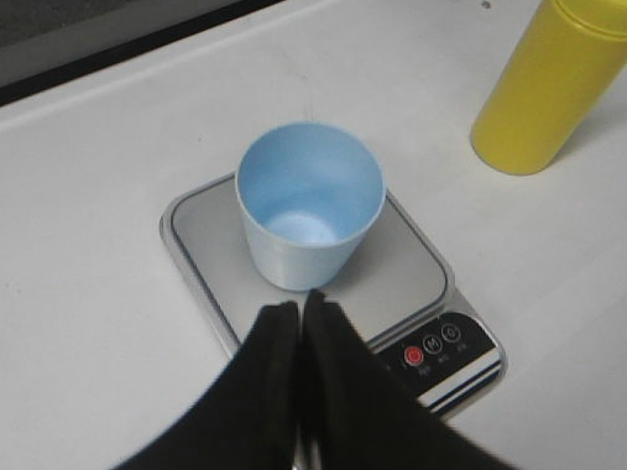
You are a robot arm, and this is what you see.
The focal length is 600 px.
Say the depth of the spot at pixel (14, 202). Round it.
41 cm
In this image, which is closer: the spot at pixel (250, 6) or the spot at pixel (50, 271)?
the spot at pixel (50, 271)
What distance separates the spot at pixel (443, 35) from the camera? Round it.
53 cm
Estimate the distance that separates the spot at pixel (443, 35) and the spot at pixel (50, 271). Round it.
37 cm
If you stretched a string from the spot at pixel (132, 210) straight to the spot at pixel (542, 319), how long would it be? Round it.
28 cm
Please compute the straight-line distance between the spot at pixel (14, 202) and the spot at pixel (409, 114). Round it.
30 cm
